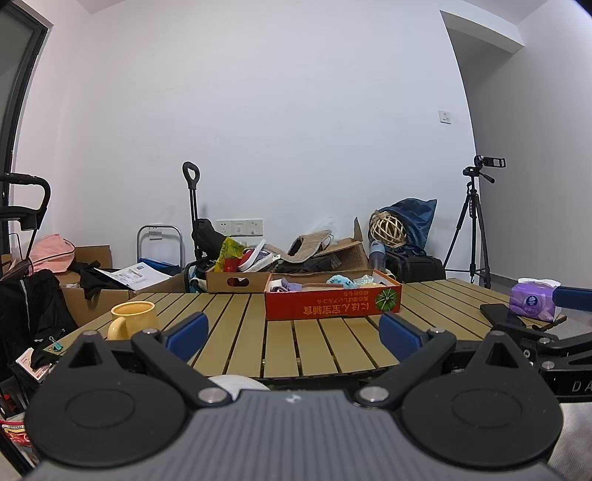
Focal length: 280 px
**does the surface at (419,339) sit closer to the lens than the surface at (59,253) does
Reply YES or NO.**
YES.

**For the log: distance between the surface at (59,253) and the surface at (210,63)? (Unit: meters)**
About 1.45 metres.

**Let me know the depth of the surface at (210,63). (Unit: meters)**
About 1.37 metres.

